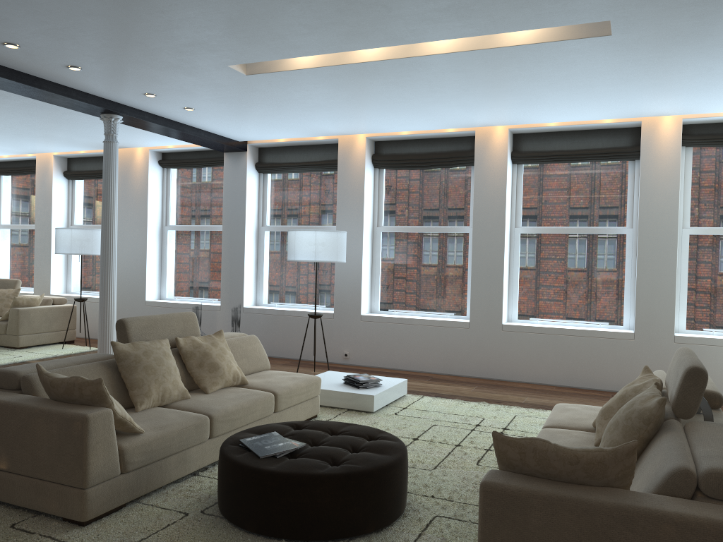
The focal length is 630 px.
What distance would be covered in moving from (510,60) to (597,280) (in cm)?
341

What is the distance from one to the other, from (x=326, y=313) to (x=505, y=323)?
2370mm

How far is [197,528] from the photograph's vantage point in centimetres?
315

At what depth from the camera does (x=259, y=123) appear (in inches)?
296

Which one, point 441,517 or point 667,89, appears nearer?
point 441,517

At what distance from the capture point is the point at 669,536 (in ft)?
6.76

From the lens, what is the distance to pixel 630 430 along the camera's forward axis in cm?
286

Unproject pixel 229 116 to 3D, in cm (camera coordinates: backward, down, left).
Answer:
(-715, -177, 151)

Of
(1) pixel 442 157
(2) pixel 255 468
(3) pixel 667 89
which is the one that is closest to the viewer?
(2) pixel 255 468

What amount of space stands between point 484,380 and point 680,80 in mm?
3853

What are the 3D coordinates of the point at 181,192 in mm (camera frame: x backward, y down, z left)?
(-9826, -1235, 2820)

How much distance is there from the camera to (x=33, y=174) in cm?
1114

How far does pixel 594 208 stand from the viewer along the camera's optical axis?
7402 millimetres

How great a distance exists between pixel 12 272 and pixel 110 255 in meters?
5.74

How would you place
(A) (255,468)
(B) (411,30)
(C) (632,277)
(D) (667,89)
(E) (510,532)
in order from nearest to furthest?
(E) (510,532)
(A) (255,468)
(B) (411,30)
(D) (667,89)
(C) (632,277)

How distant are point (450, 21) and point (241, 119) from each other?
373 centimetres

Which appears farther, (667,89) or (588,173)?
(588,173)

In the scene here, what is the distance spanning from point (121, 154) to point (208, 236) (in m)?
1.94

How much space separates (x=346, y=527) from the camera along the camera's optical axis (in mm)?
3042

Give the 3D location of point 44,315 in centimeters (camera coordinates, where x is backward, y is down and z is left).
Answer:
(-905, 64, 459)

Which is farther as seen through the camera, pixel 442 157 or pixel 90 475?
pixel 442 157

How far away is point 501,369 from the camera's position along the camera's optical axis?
7475mm

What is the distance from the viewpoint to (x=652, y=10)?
153 inches
